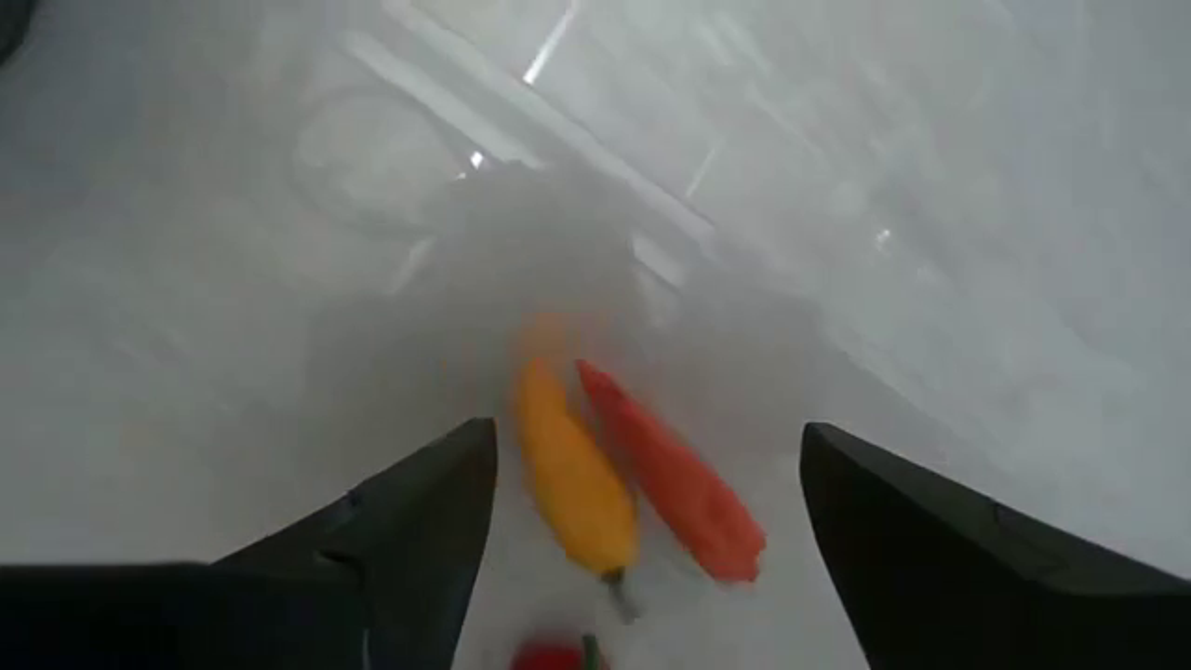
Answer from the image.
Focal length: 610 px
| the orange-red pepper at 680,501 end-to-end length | 6.0 cm |
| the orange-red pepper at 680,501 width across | 1.4 cm |
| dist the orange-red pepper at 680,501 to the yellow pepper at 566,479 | 2.5 cm |
